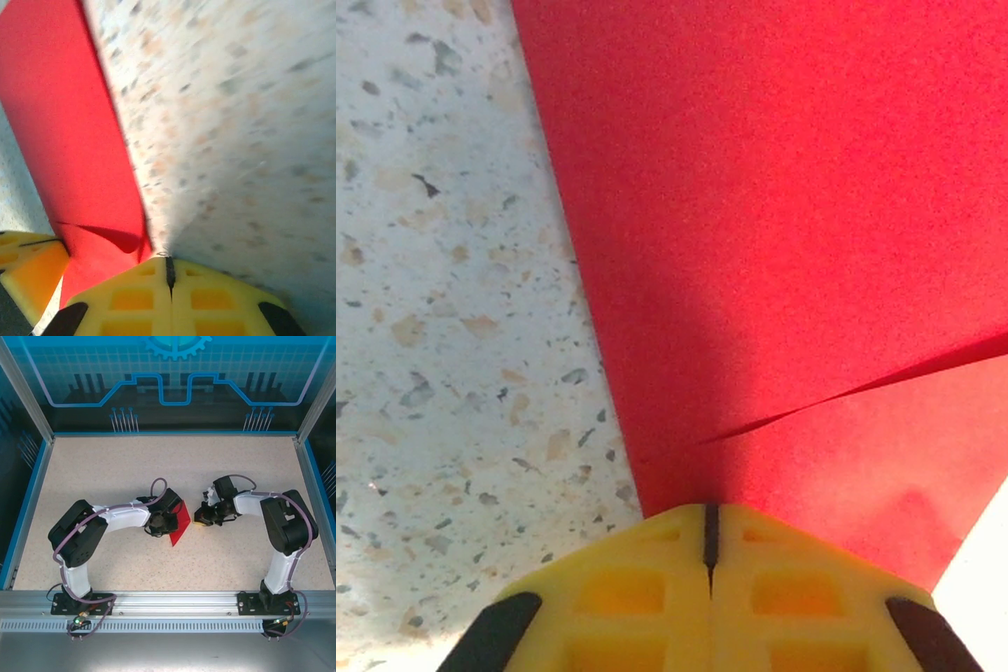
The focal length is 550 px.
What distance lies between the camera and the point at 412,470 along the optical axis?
8.0 cm

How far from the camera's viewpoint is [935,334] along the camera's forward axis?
9.2 cm

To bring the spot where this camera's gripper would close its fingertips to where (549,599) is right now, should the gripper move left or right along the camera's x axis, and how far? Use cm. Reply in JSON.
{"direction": "left", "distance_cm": 2.1}

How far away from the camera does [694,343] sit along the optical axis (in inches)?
3.27

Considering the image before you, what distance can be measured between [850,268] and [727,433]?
0.033m

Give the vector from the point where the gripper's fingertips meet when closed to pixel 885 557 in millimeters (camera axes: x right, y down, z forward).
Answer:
(35, 9, 11)

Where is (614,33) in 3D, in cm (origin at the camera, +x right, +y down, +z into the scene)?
(-0.7, -3.8, 6.9)

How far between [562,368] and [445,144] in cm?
3.3

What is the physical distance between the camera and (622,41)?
6.9 centimetres

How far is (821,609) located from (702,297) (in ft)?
0.150

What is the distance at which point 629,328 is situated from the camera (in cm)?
8.0

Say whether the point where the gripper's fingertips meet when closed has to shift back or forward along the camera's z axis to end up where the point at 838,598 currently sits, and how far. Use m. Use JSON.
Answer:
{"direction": "back", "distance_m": 0.029}

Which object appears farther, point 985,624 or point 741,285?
point 985,624

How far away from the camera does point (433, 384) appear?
77mm

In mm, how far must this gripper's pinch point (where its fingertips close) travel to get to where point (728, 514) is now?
11

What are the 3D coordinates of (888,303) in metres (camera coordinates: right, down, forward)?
(0.036, -0.005, 0.088)

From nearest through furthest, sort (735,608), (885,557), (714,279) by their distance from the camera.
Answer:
(735,608), (714,279), (885,557)

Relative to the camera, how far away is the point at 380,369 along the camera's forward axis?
2.96 inches

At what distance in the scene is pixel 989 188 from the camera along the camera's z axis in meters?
0.087

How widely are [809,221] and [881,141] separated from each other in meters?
0.016

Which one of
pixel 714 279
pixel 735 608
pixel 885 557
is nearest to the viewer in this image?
pixel 735 608

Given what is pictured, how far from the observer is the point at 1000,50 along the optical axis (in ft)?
0.264

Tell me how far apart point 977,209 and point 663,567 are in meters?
0.075

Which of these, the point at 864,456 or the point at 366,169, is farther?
the point at 864,456

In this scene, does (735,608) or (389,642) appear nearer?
(735,608)

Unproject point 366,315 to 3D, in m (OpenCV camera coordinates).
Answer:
(-0.040, -0.003, 0.073)

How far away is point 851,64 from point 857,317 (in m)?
0.038
